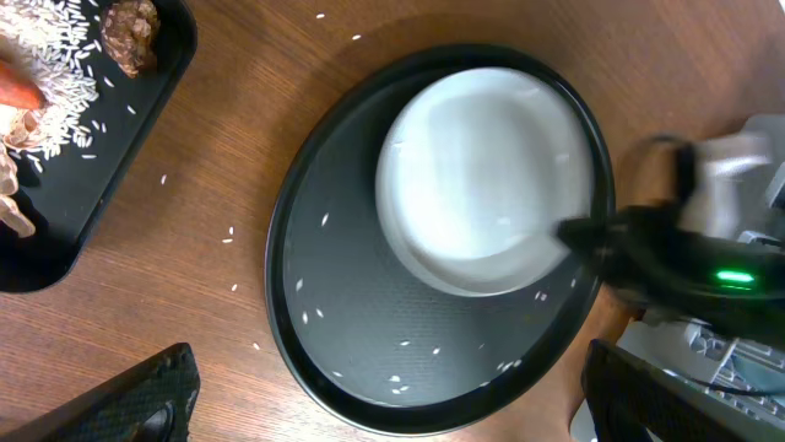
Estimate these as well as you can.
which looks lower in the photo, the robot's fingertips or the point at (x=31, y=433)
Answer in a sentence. In the photo, the point at (x=31, y=433) appears lower than the robot's fingertips.
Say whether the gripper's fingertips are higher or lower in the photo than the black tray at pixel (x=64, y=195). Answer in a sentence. In the photo, the gripper's fingertips appear lower than the black tray at pixel (x=64, y=195).
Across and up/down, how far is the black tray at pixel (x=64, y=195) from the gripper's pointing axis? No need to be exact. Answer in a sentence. Go 205 millimetres left and 21 millimetres down.
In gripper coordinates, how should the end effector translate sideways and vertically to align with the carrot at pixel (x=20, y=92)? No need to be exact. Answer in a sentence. You'd move 207 millimetres left and 40 millimetres up.
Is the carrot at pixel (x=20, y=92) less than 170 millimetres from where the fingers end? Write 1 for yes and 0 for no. 0
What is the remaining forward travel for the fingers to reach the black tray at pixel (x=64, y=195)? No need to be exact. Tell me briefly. Approximately 156 millimetres.
